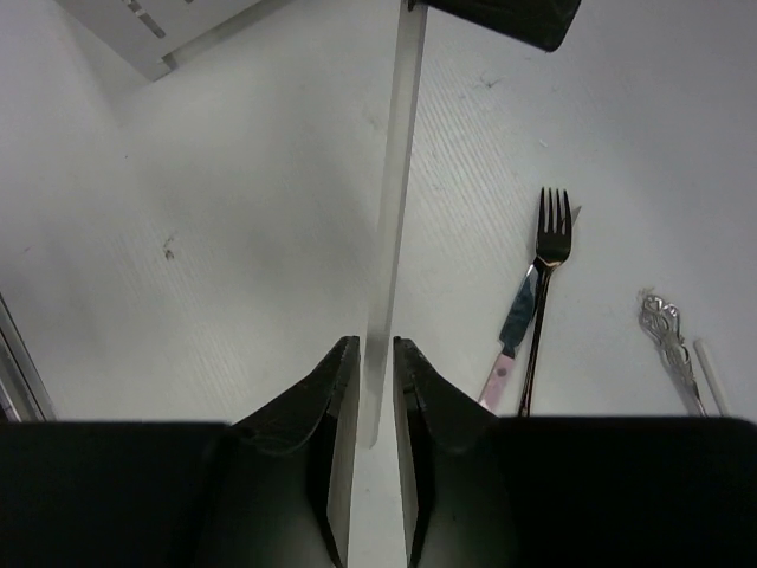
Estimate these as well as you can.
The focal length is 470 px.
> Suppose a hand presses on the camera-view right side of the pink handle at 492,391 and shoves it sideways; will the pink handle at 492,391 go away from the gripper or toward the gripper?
toward the gripper
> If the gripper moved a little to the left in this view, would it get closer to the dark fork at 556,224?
no
